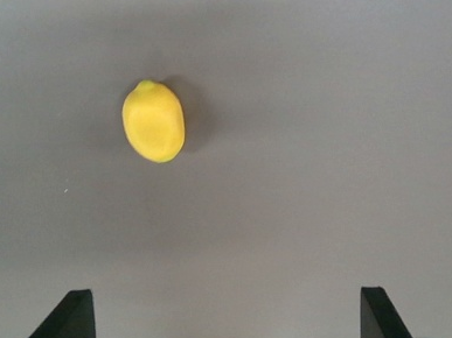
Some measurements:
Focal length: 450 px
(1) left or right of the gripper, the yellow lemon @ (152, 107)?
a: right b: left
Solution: b
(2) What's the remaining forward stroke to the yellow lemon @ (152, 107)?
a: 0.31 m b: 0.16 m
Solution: a
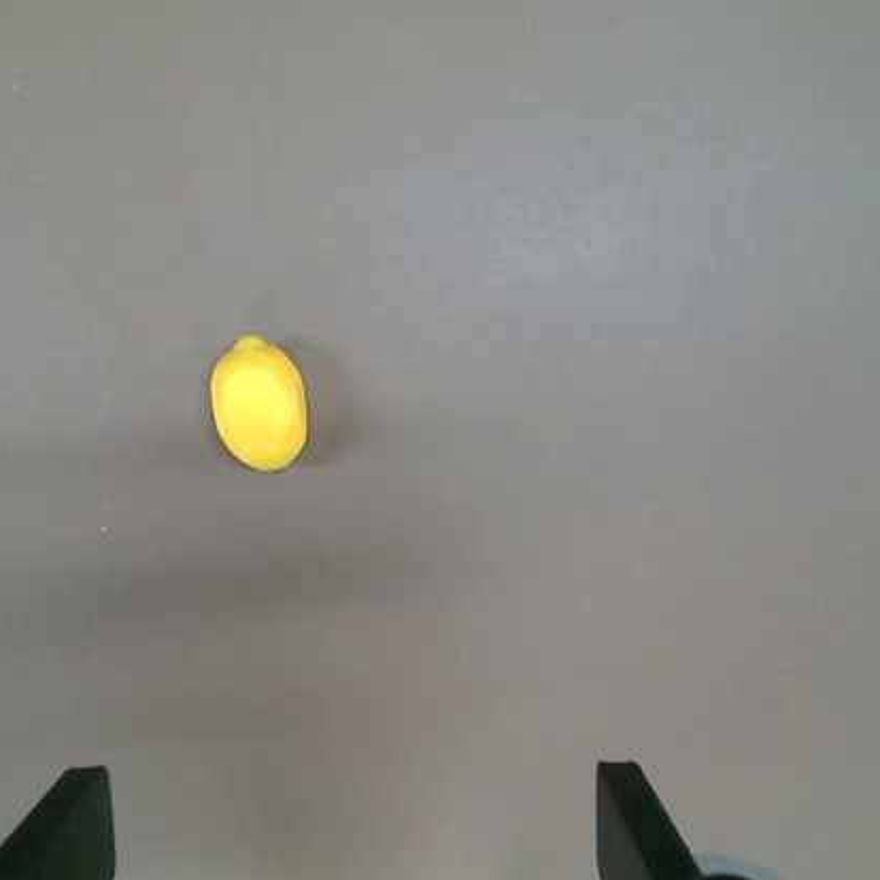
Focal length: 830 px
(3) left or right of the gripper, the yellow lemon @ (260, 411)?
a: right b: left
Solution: b
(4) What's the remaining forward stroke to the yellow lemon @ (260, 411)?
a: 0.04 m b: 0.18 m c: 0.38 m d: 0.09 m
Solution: c
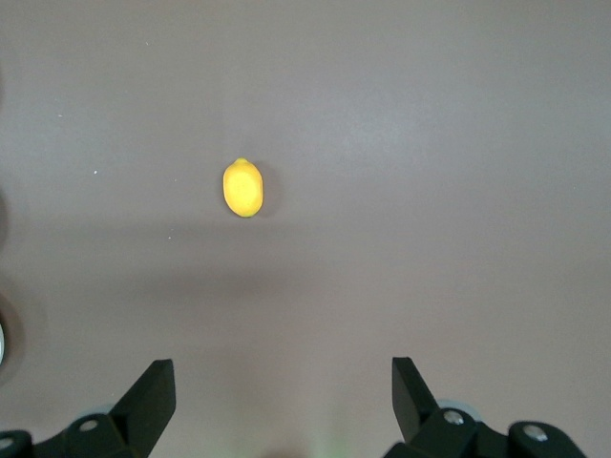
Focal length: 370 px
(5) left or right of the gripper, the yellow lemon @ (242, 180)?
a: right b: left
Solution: b
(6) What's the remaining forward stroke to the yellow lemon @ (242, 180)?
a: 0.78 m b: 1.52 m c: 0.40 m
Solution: c
